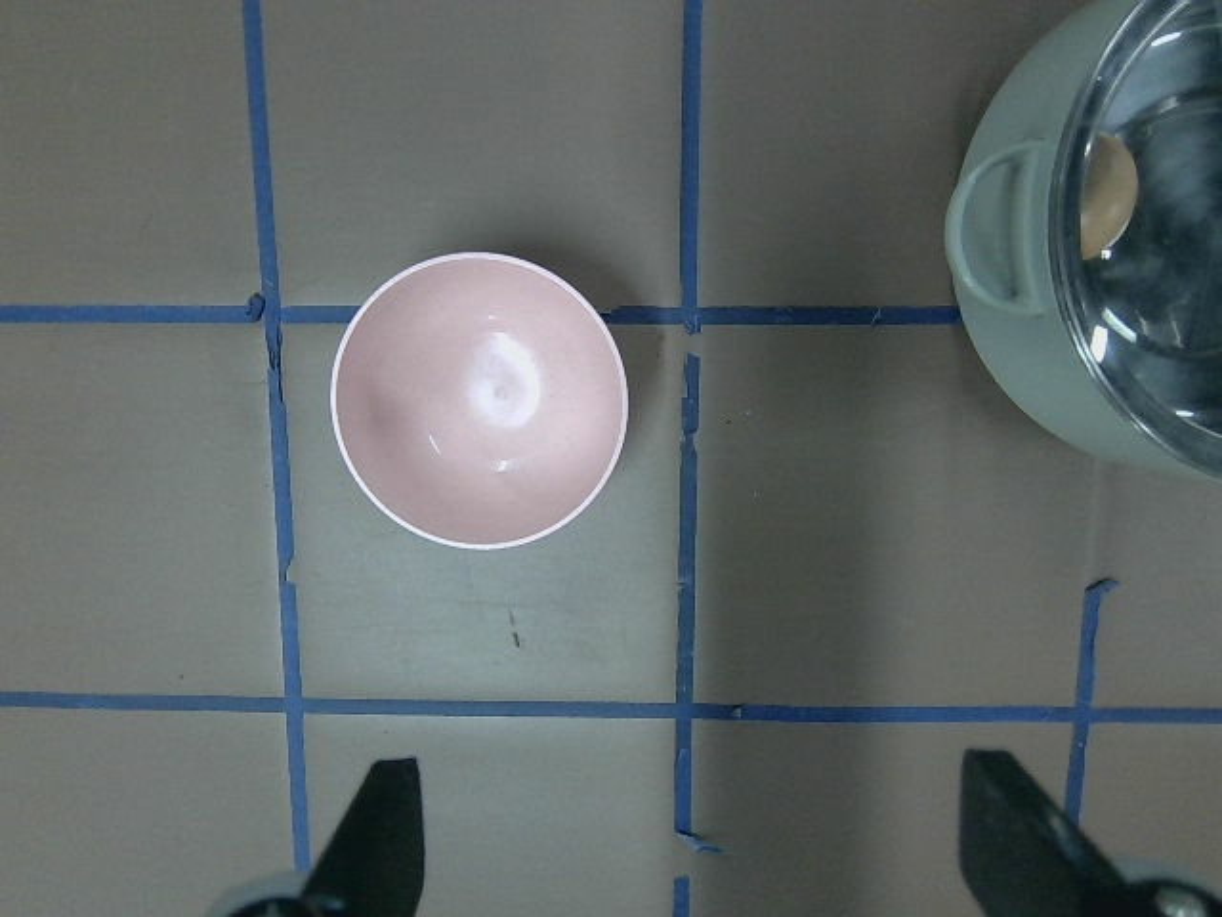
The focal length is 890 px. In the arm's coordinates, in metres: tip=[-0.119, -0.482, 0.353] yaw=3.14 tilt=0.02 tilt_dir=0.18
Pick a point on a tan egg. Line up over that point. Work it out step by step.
Tan egg: pixel (1110, 195)
Going straight down, the gripper lands at: (654, 487)
Offset right in the picture: about 0.213 m
Offset up in the picture: about 0.145 m
Picture right, in the arm's axes = (cos(yaw), sin(yaw)) = (cos(3.14), sin(3.14)) = (-1.000, 0.002)
Picture up, in the arm's axes = (-sin(yaw), cos(yaw)) = (-0.002, -1.000)
Move = offset right * picture right + offset up * picture up = 0.213 * (-1.000, 0.002) + 0.145 * (-0.002, -1.000) = (-0.213, -0.145) m
Target = tip + move = (-0.119, -0.482) + (-0.213, -0.145) = (-0.332, -0.627) m
Distance to move = sqrt((-0.213)^2 + (-0.145)^2) = 0.258 m
Already lined up (within 0.02 m)? 0.258 >= 0.02, so no
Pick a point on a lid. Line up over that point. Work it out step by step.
Lid: pixel (1135, 224)
Going straight down, the gripper lands at: (654, 487)
Offset right in the picture: about 0.242 m
Offset up in the picture: about 0.136 m
Picture right, in the arm's axes = (cos(yaw), sin(yaw)) = (cos(3.14), sin(3.14)) = (-1.000, 0.002)
Picture up, in the arm's axes = (-sin(yaw), cos(yaw)) = (-0.002, -1.000)
Move = offset right * picture right + offset up * picture up = 0.242 * (-1.000, 0.002) + 0.136 * (-0.002, -1.000) = (-0.242, -0.136) m
Target = tip + move = (-0.119, -0.482) + (-0.242, -0.136) = (-0.361, -0.618) m
Distance to move = sqrt((-0.242)^2 + (-0.136)^2) = 0.278 m
Already lined up (within 0.02 m)? 0.278 >= 0.02, so no
